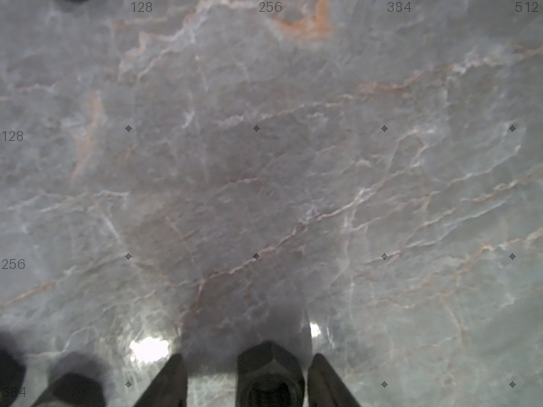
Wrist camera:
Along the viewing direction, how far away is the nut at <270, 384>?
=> Close to 9.3 cm.
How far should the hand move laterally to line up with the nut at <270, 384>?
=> Looks like 0.9 cm right.
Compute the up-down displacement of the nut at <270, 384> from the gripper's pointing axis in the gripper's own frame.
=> The nut at <270, 384> is 0.1 cm down.
